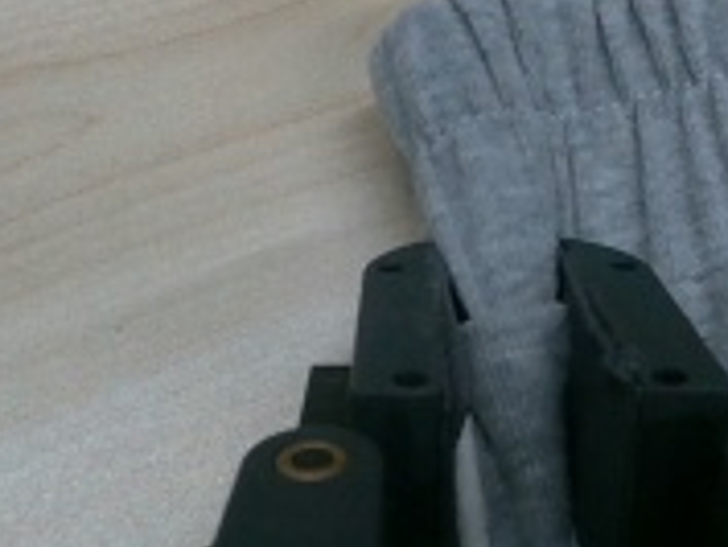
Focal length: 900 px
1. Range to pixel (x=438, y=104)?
10.5 cm.
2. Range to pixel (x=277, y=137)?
12.5 cm.
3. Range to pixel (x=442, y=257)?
9.9 cm.
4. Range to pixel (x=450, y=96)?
10.7 cm.
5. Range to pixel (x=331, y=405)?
8.6 cm.
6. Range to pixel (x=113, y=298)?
11.7 cm.
